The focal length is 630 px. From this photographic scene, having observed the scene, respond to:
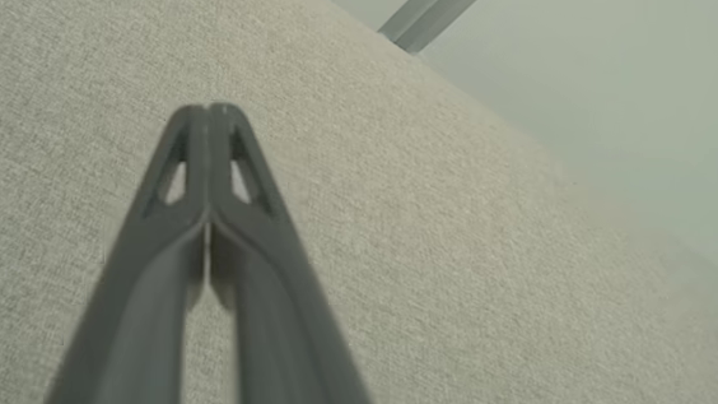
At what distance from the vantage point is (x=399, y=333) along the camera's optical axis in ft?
0.920

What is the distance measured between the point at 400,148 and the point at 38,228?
0.746 ft

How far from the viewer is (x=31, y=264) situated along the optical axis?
17.8cm

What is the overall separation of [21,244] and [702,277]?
61.8 cm

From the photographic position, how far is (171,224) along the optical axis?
0.251 feet

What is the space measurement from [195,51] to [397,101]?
161mm

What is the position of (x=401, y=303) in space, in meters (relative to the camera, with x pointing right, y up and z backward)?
(0.017, -0.042, -0.291)

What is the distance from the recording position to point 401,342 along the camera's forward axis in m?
0.279

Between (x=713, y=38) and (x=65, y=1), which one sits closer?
(x=65, y=1)

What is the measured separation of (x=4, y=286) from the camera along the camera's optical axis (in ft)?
0.558

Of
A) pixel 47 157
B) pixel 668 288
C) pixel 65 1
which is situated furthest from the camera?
pixel 668 288

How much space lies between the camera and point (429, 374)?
0.921 ft

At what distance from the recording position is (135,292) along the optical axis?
6.6 centimetres

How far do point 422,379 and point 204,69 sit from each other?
161 mm

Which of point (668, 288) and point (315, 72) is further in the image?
point (668, 288)

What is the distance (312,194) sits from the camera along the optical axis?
0.289m

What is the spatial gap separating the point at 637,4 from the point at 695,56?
0.122 metres

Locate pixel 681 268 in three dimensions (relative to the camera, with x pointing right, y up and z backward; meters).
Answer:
(0.263, -0.049, -0.616)

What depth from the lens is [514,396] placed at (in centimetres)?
31.3

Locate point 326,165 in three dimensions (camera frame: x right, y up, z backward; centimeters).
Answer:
(-1.5, 1.8, -31.0)

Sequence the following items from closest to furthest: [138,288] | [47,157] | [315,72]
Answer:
[138,288]
[47,157]
[315,72]

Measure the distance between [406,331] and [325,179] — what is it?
7.4cm

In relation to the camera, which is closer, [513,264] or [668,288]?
[513,264]
